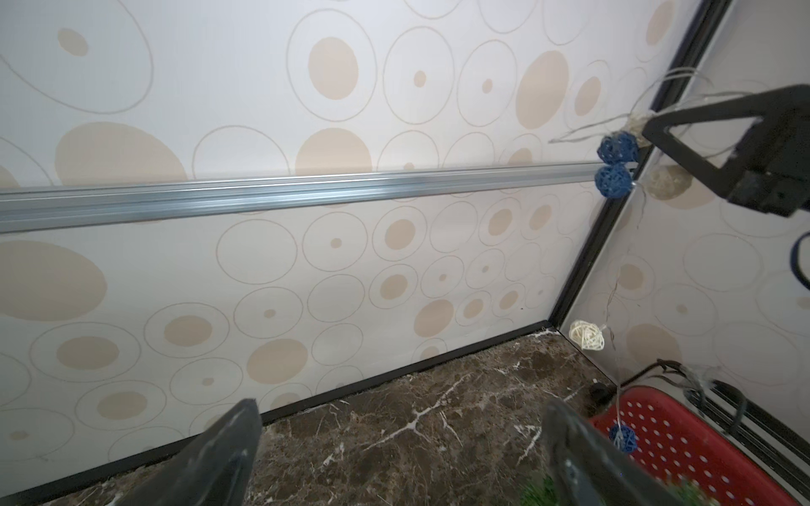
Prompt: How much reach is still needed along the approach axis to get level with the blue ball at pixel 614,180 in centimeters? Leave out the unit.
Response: 19.0

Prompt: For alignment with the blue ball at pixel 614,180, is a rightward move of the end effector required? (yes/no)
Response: yes

